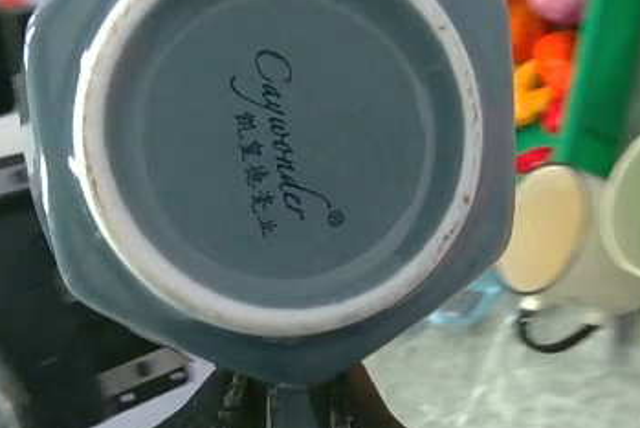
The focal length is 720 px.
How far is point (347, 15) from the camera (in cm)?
7.9
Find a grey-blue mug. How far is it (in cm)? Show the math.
Position in the image: (279, 114)
Opposite edges: (29, 130), (511, 113)
Apparent span = sqrt((511 - 29)^2 + (130 - 113)^2) = 482 px
Physical span ≈ 5.5 cm
Depth = focal length * physical span / apparent span = 720 * 5.5 / 482 = 8.2 cm
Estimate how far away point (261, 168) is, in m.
0.082
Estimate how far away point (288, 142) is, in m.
0.082
